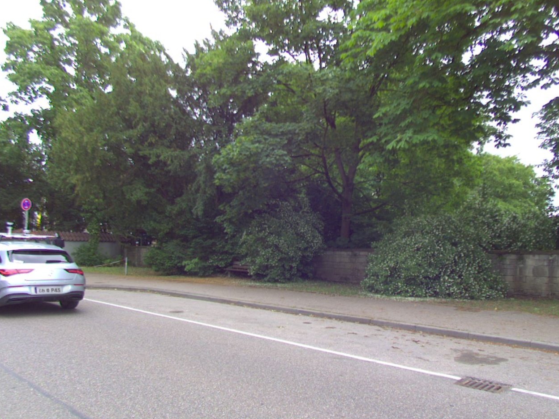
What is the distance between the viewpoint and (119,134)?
58.2 feet

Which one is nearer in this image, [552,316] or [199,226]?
[552,316]

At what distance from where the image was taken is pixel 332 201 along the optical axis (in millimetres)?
18564

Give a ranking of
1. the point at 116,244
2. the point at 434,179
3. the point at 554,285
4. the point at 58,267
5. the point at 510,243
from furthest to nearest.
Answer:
the point at 116,244, the point at 434,179, the point at 510,243, the point at 554,285, the point at 58,267

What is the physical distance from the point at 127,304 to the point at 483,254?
9615 mm

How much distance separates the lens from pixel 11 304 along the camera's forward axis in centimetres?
763

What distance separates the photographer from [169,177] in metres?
19.6

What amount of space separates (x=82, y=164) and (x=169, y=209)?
3722mm

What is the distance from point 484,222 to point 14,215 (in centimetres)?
2592

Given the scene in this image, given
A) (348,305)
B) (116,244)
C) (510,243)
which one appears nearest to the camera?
(348,305)

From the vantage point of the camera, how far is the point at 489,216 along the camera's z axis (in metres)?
14.8

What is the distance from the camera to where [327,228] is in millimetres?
19683

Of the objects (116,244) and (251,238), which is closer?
(251,238)

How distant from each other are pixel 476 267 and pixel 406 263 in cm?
200

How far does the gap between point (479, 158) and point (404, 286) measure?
1077 inches

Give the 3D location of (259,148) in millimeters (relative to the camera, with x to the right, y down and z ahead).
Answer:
(-550, -1662, 12678)

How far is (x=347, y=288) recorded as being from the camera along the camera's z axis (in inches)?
597

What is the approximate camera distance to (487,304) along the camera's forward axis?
1095cm

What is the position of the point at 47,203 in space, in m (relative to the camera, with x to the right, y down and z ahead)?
(-14.47, -0.34, 28.73)

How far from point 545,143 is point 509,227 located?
14.1 feet

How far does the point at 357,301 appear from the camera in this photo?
11764 millimetres

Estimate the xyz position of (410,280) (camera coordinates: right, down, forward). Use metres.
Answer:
(3.65, 1.93, 12.23)

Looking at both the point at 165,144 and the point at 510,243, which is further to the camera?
the point at 165,144
